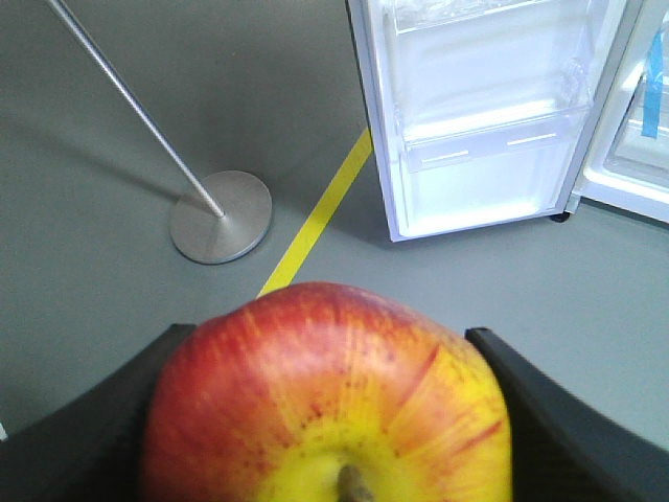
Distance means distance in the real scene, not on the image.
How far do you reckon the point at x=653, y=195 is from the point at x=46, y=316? 1.46 m
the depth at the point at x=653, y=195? 1.08 m
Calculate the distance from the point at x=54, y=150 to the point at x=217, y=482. 1.83 m
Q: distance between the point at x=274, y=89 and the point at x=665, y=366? 1.24 m
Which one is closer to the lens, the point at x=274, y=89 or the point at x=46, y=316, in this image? The point at x=46, y=316
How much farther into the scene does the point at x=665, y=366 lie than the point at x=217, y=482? 0.92 m
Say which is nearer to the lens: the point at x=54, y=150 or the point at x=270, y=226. The point at x=270, y=226
